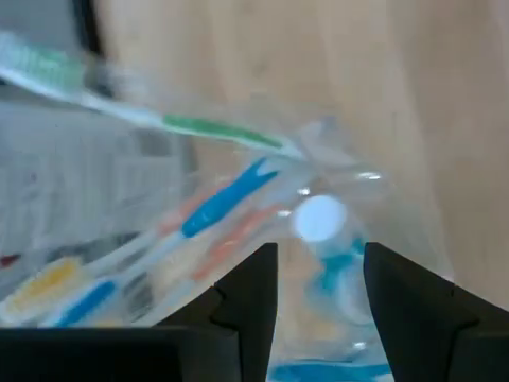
Q: How far is it from the fingertips to the blue-bristled toothbrush near 83,309? Report lengths in millimeters. Tell me briefly.
A: Looks like 93 millimeters.
